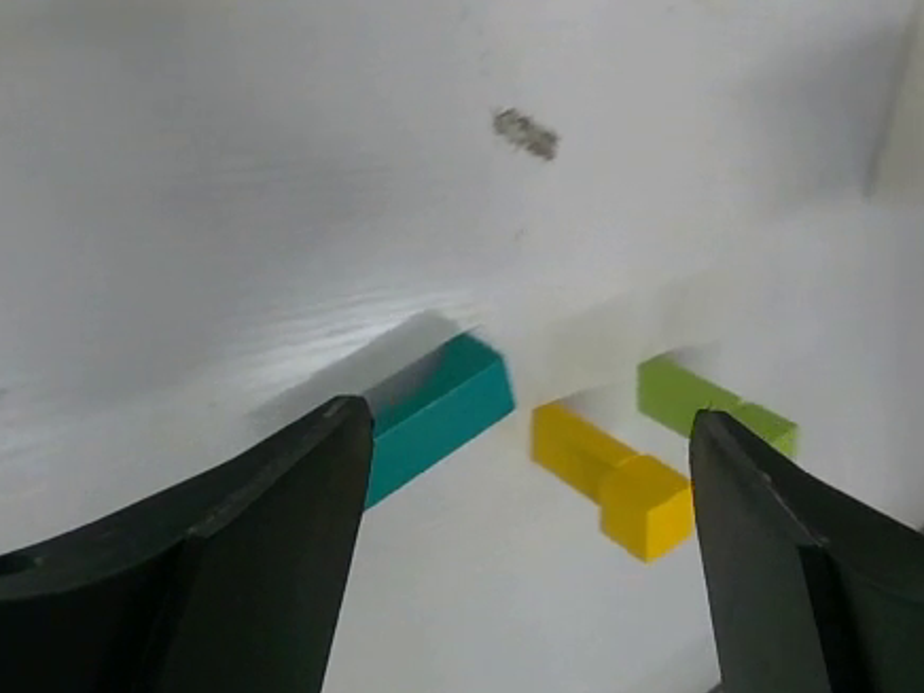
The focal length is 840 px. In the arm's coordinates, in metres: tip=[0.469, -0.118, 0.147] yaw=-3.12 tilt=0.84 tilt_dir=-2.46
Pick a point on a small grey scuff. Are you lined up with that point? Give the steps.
Small grey scuff: at (513, 128)
Going straight down, the gripper lands at: (243, 251)
Error right in the image: about 0.099 m
Error up in the image: about 0.025 m
Image right, in the arm's axes = (cos(yaw), sin(yaw)) = (cos(-3.12), sin(-3.12)) = (-1.000, -0.022)
Image up, in the arm's axes = (-sin(yaw), cos(yaw)) = (0.022, -1.000)
Move = error right * image right + error up * image up = 0.099 * (-1.000, -0.022) + 0.025 * (0.022, -1.000) = (-0.098, -0.027) m
Goal = tip + move = (0.469, -0.118) + (-0.098, -0.027) = (0.371, -0.145) m
Distance to move = sqrt((-0.098)^2 + (-0.027)^2) = 0.102 m
Lined up (within 0.02 m)? 0.102 >= 0.02, so no
